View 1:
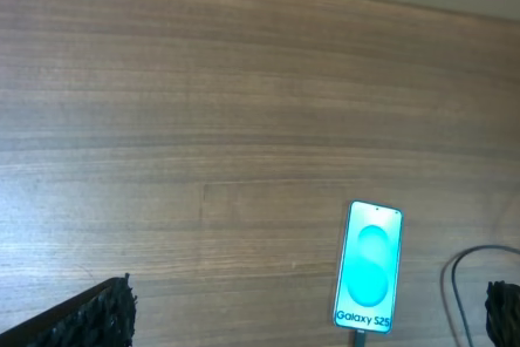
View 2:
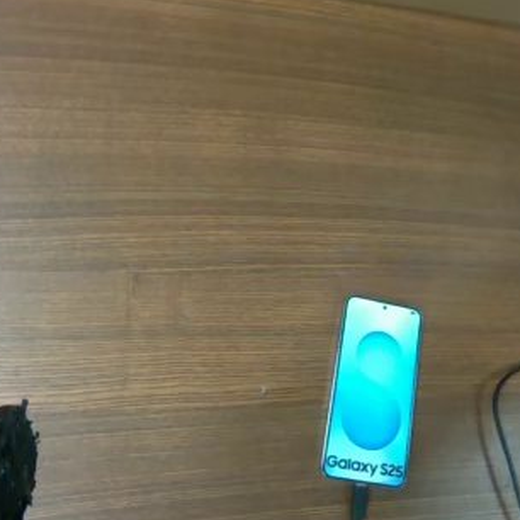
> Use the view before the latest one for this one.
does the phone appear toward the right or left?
Right.
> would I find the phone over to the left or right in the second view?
Right.
